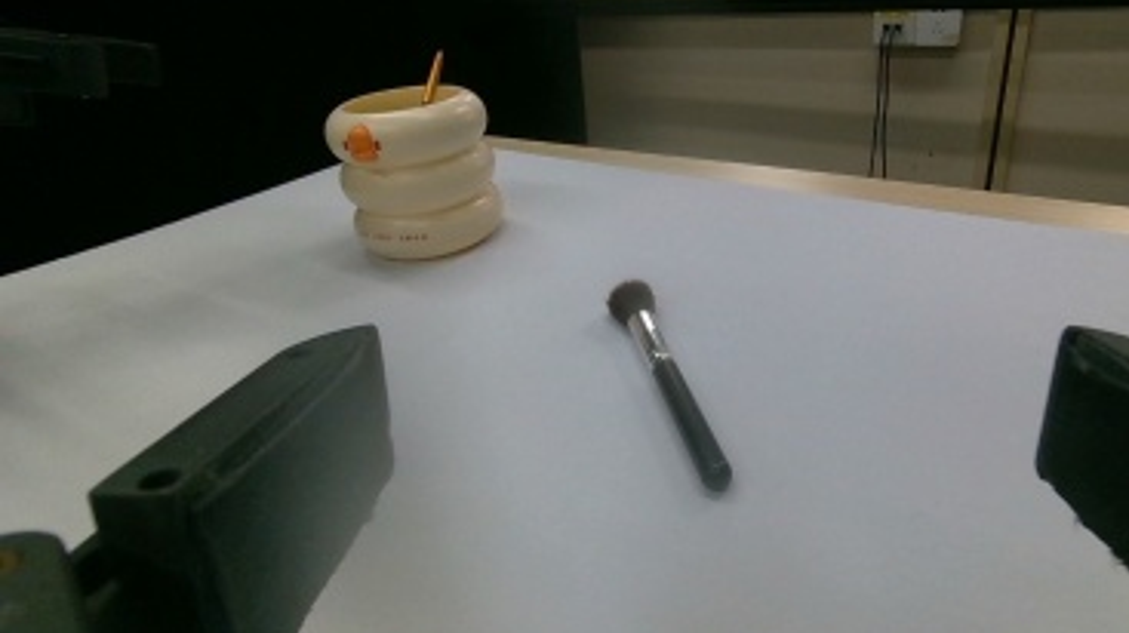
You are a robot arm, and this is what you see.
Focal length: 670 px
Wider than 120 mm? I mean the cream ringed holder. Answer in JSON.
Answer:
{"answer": false}
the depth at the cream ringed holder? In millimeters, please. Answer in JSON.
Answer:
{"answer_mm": 416}
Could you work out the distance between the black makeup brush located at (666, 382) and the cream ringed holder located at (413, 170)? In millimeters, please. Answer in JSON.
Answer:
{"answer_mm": 232}
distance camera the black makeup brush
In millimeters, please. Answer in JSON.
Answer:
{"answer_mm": 289}
